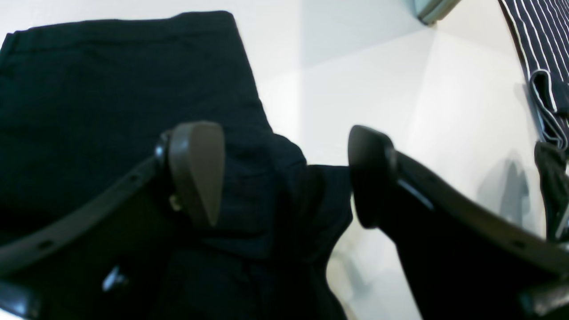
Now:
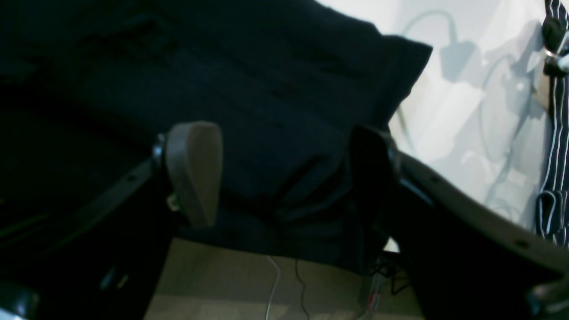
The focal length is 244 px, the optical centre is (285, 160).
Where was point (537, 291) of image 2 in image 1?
on the gripper
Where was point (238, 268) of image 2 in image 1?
out of view
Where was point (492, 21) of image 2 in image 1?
[420, 97]
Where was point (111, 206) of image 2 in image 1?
on the gripper
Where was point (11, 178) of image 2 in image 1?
out of view
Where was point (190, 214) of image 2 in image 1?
on the gripper
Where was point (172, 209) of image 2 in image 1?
on the gripper
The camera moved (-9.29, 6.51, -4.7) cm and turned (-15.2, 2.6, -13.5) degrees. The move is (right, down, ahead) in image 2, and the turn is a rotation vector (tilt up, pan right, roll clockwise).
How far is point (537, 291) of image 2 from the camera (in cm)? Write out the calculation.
Match in image 1: it moves with the camera, so can't triangulate
Depth ≈ 4.2 cm
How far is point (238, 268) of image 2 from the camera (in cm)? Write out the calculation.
Match in image 1: out of view, so can't triangulate
Depth ≈ 96.6 cm
